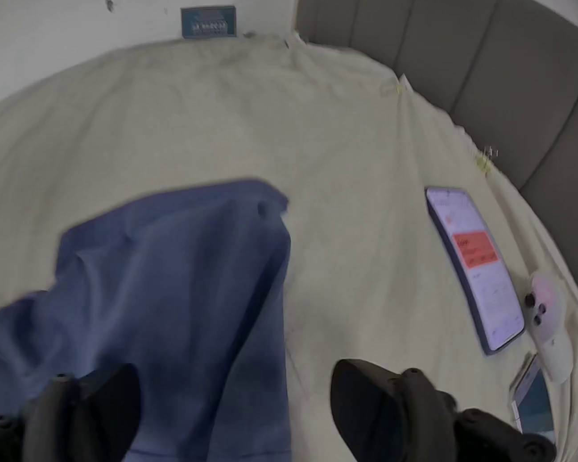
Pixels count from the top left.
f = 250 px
the surface at <368, 67> to the surface at <129, 97> depth separation: 12.5 centimetres
farther from viewpoint the surface at <135, 190> vs the surface at <125, 82>: The surface at <125, 82>
depth to the surface at <262, 88>: 31.5 centimetres
sensor-to-surface at <68, 276> distance: 15.6 centimetres
depth to the surface at <167, 329>: 15.1 centimetres
Distance (the surface at <262, 88>, the surface at <125, 82>): 24.2 centimetres
